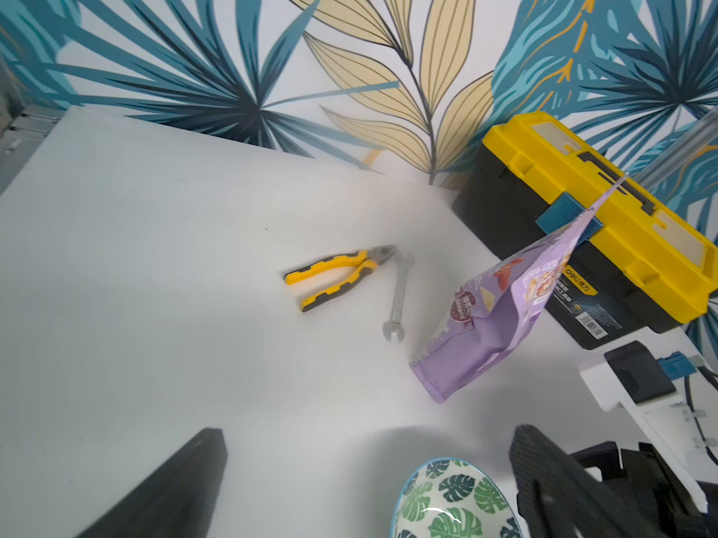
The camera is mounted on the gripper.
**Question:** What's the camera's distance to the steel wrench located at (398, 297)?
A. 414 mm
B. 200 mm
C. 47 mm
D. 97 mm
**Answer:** A

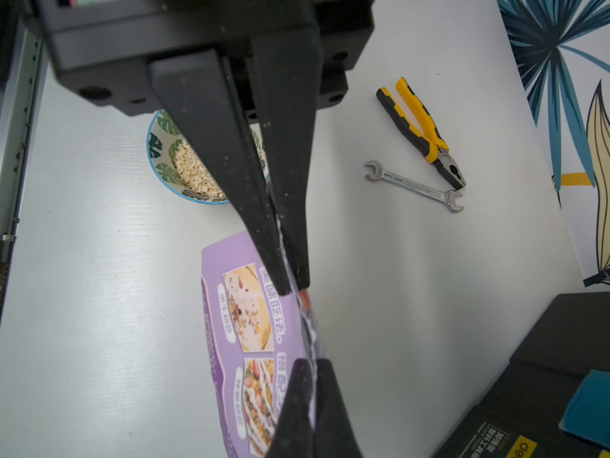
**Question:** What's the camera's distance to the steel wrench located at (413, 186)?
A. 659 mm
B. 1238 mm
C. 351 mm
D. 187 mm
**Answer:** C

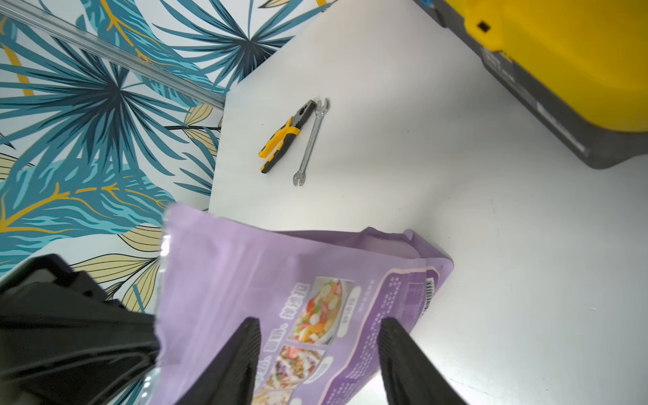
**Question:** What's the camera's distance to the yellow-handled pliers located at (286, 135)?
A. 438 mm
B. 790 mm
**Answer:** A

